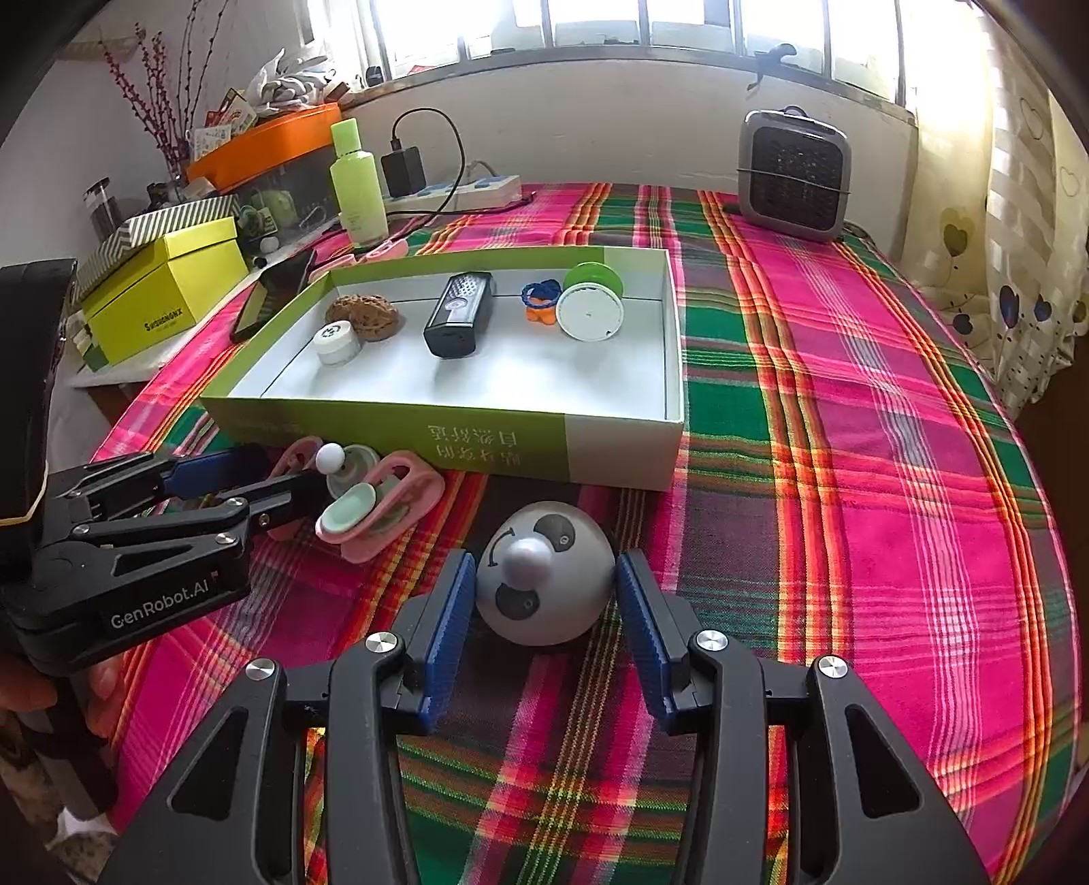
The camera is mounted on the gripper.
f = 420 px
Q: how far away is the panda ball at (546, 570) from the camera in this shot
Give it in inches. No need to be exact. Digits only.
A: 4
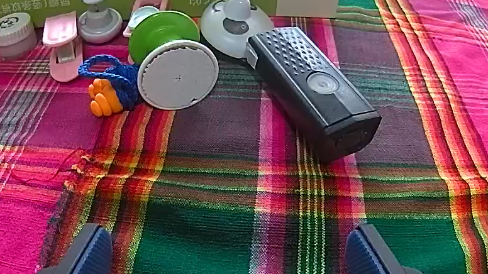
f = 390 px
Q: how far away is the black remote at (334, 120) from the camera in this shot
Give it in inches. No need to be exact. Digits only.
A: 5
